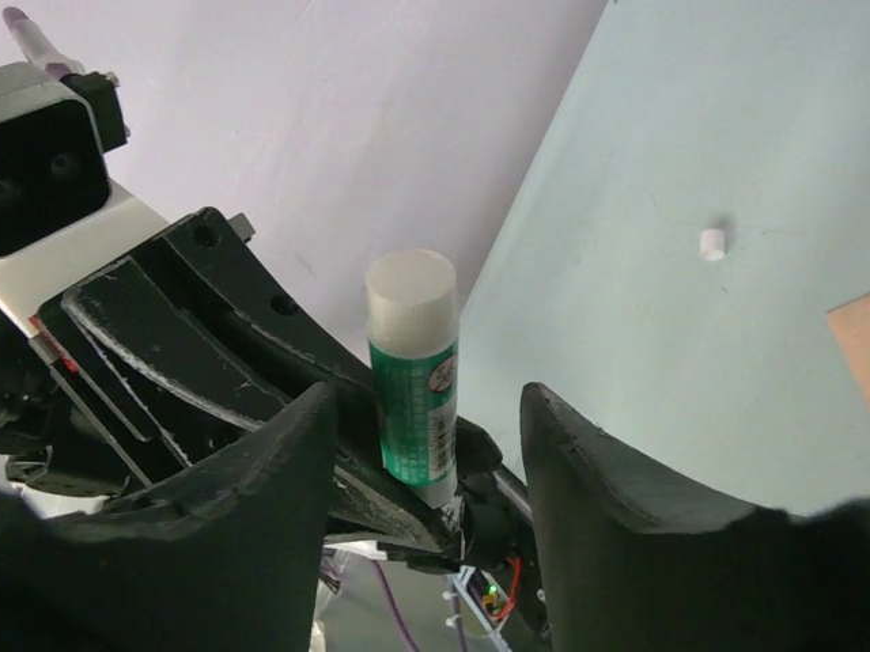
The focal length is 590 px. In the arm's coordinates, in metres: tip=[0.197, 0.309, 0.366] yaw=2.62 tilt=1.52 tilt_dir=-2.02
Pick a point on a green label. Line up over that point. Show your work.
Green label: pixel (415, 383)
Where the gripper would land: (427, 395)
Offset right in the picture ≈ 0.015 m (measured parallel to the ground, though from here the point appears left of the landing spot)
Offset up in the picture ≈ -0.008 m (measured parallel to the ground, though from here the point appears above the landing spot)
Picture right, in the arm's axes = (cos(yaw), sin(yaw)) = (cos(2.62), sin(2.62)) = (-0.867, 0.498)
Picture up, in the arm's axes = (-sin(yaw), cos(yaw)) = (-0.498, -0.867)
Move = offset right × picture right + offset up × picture up = 0.015 × (-0.867, 0.498) + (-0.008) × (-0.498, -0.867) = (-0.009, 0.014) m
New position = tip + move = (0.197, 0.309) + (-0.009, 0.014) = (0.188, 0.323) m
Distance to move = √((-0.009)² + 0.014²) = 0.017 m
Lined up already (within 0.02 m)? 0.017 < 0.02, so yes
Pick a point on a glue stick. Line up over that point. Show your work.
Glue stick: pixel (411, 279)
Where the gripper would land: (427, 395)
Offset right in the picture ≈ 0.032 m (measured parallel to the ground, though from here the point appears left of the landing spot)
Offset up in the picture ≈ 0.005 m
Picture right, in the arm's axes = (cos(yaw), sin(yaw)) = (cos(2.62), sin(2.62)) = (-0.867, 0.498)
Picture up, in the arm's axes = (-sin(yaw), cos(yaw)) = (-0.498, -0.867)
Move = offset right × picture right + offset up × picture up = 0.032 × (-0.867, 0.498) + 0.005 × (-0.498, -0.867) = (-0.030, 0.012) m
New position = tip + move = (0.197, 0.309) + (-0.030, 0.012) = (0.167, 0.321) m
Distance to move = √((-0.030)² + 0.012²) = 0.032 m
Lined up already (within 0.02 m)? 0.032 ≥ 0.02, so no
